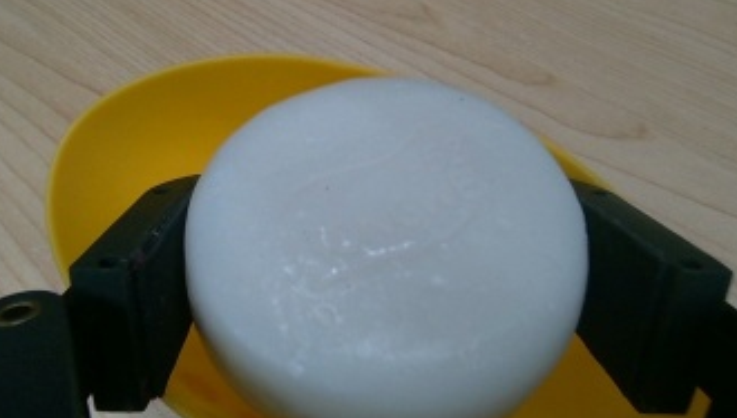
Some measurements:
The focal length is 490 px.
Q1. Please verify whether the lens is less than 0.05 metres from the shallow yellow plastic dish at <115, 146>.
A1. no

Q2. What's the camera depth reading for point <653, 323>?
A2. approx. 0.073 metres

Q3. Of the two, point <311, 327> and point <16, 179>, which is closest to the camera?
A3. point <311, 327>

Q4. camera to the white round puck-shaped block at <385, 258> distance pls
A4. approx. 0.069 metres

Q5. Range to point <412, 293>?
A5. approx. 0.067 metres

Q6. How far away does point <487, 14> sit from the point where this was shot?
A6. approx. 0.179 metres

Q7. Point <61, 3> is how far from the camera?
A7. approx. 0.177 metres

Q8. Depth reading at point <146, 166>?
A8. approx. 0.106 metres

